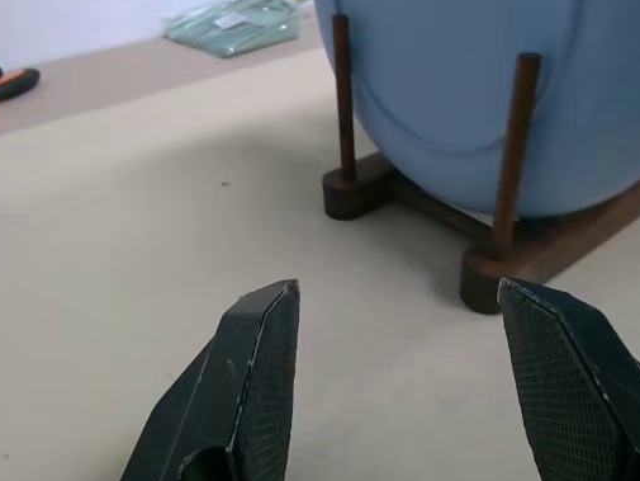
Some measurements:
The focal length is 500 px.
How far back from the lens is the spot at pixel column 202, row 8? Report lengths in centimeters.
approximately 61.8 cm
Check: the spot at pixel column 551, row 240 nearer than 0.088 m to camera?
no
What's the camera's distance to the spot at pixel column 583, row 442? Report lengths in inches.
approximately 2.6 in
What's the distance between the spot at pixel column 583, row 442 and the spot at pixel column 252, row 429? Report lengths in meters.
approximately 0.045 m
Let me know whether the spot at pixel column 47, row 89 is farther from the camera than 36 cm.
yes
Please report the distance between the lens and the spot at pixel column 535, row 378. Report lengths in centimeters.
approximately 8.3 cm
